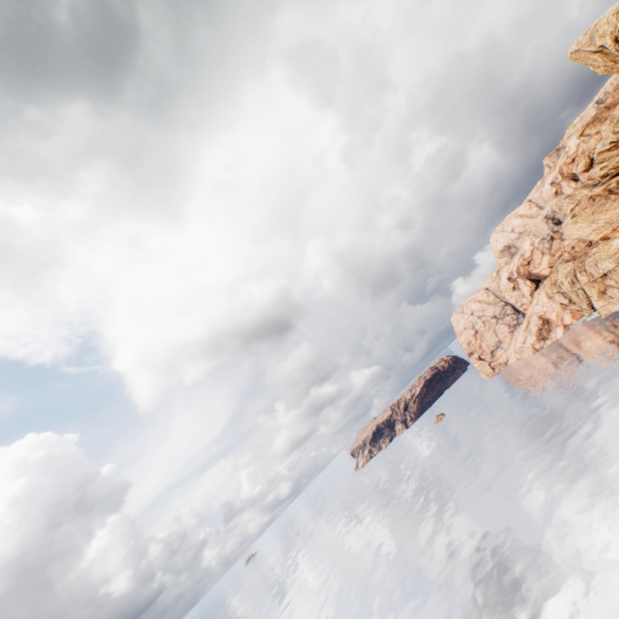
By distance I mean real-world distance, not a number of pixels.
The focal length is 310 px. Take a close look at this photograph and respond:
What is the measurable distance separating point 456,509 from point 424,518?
11.5 meters

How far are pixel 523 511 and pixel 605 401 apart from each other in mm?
24155

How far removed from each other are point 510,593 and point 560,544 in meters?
8.75

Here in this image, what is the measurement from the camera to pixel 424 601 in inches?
1969

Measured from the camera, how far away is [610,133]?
64.9 metres

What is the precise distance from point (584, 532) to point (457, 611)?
20353 millimetres

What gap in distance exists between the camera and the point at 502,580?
134 ft

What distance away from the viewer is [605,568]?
31.8m

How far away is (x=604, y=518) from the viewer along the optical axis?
3625 centimetres

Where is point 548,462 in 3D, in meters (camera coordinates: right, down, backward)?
(40.75, 26.10, -52.69)

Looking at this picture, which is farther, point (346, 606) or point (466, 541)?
point (346, 606)

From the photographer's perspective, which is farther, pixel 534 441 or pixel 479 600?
pixel 534 441

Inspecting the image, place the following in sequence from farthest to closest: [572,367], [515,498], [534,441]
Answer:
[572,367] → [534,441] → [515,498]

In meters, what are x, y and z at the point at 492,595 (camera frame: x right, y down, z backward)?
(23.89, 37.25, -40.34)

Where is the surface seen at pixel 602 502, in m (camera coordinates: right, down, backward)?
(36.22, 23.89, -38.31)

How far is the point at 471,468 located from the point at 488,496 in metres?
16.0

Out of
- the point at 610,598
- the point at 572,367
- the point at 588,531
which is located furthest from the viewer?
the point at 572,367

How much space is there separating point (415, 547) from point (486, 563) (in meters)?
23.9

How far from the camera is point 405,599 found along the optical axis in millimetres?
54219

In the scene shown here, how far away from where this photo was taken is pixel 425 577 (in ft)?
179

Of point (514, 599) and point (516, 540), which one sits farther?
point (516, 540)

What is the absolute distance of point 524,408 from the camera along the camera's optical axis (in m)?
76.8

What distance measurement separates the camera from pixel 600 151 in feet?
231
